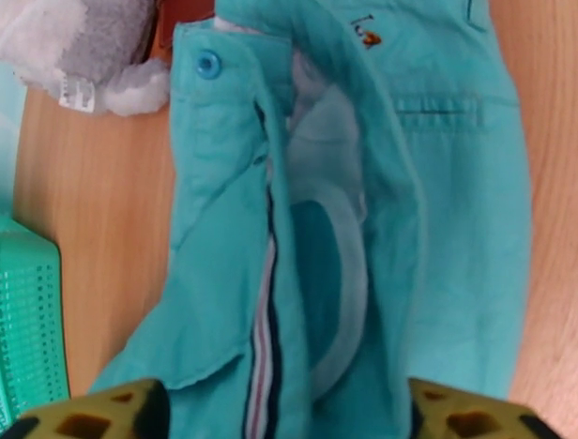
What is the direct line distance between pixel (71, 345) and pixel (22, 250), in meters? roughly 0.124 m
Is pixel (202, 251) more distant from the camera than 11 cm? yes
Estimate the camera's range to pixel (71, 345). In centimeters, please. Pixel (71, 345) sits about 36.8 cm away.
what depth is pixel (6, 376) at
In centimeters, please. Roughly 28.2 cm from the viewpoint.
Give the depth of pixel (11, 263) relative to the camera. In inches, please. 11.6 in, roughly.
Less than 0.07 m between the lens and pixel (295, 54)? no
